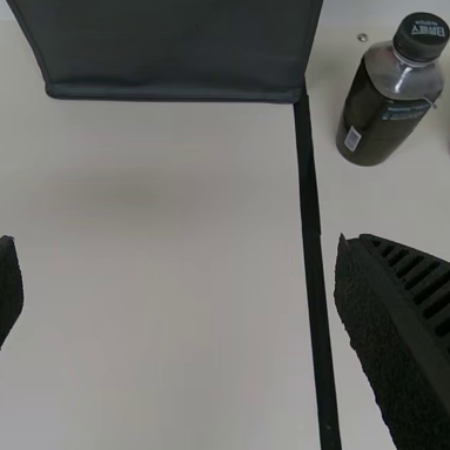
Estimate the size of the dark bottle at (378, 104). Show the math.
Real size ≈ 16.3 cm
Edges: (341, 153), (444, 21)
Apparent size = √((444 − 341)² + (153 − 21)²) = 167 px
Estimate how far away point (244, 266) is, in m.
0.458
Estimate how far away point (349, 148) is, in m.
0.490
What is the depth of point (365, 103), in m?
0.427
